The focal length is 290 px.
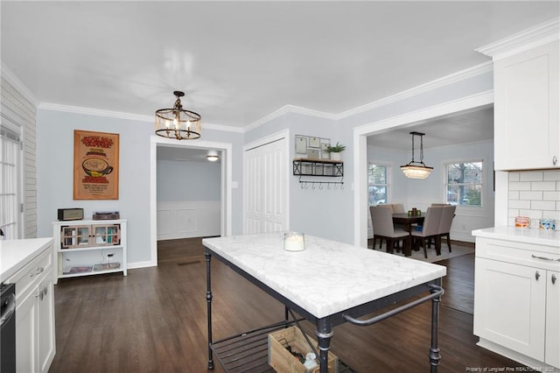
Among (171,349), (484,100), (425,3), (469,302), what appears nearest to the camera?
(425,3)

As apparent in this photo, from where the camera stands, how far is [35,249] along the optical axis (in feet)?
5.34

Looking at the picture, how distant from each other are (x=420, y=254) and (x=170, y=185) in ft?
20.0

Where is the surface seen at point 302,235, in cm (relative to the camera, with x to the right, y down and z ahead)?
(14, 31, 180)

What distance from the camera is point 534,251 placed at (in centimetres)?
193

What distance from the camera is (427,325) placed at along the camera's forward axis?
261cm

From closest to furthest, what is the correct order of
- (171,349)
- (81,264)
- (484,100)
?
(171,349) → (484,100) → (81,264)

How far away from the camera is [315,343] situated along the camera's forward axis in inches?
80.2

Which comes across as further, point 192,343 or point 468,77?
point 468,77

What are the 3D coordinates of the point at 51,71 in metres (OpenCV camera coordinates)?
(-2.24, -1.13, 2.84)

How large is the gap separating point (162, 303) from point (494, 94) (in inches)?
144

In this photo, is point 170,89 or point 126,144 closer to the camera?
point 170,89

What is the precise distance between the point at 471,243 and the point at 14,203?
26.3ft

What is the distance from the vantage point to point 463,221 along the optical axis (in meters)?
6.87

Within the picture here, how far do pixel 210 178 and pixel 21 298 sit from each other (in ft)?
22.5

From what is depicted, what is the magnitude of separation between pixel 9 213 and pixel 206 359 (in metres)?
2.75

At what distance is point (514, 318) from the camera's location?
202 cm

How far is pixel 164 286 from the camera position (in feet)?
11.9

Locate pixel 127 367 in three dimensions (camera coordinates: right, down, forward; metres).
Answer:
(-1.04, 1.23, 1.97)

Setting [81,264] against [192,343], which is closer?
[192,343]

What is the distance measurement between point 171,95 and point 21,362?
2.86m

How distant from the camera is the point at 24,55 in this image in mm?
2506

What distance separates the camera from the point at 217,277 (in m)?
3.98
